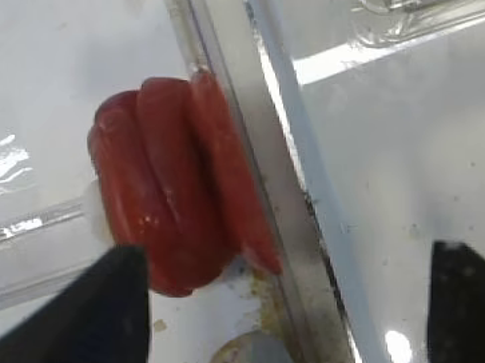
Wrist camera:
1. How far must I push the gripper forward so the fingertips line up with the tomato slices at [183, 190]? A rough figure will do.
Roughly 11cm
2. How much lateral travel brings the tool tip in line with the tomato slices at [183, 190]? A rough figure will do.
Left by 4cm
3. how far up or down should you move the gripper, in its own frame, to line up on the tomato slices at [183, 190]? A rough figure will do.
Down by 3cm
